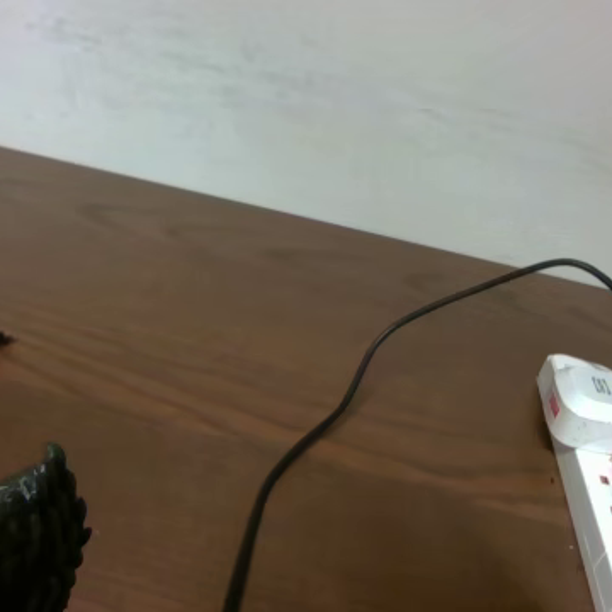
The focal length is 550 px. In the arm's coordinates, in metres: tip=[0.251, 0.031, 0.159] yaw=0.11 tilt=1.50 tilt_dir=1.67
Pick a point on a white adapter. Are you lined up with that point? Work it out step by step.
White adapter: at (597, 415)
Where the gripper would land if it went straight down: below the picture
Gap right in the picture ≈ 0.165 m
Gap up in the picture ≈ 0.183 m
Picture right, in the arm's axes = (cos(yaw), sin(yaw)) = (cos(0.11), sin(0.11)) = (0.994, 0.110)
Picture up, in the arm's axes = (-sin(yaw), cos(yaw)) = (-0.110, 0.994)
Move = gap right × picture right + gap up × picture up = 0.165 × (0.994, 0.110) + 0.183 × (-0.110, 0.994) = (0.144, 0.200) m
Target = tip + move = (0.251, 0.031) + (0.144, 0.200) = (0.395, 0.231) m
Distance to move = √(0.144² + 0.200²) = 0.246 m
Lined up (within 0.02 m)? 0.246 ≥ 0.02, so no
